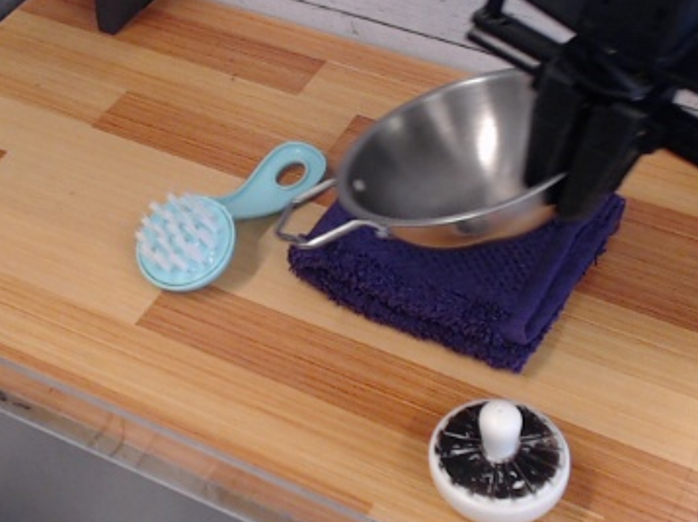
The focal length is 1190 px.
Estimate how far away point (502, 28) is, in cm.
37.3
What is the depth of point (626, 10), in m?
0.336
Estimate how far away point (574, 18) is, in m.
0.350
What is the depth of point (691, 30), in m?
0.343
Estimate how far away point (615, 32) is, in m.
0.342
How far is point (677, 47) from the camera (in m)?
0.341
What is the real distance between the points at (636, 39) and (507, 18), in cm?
5.1
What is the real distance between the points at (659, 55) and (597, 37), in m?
0.019
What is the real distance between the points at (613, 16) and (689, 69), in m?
0.027
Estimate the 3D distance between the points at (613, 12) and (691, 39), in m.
0.029
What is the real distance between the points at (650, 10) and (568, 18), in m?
0.027
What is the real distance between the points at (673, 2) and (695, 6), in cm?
0.8
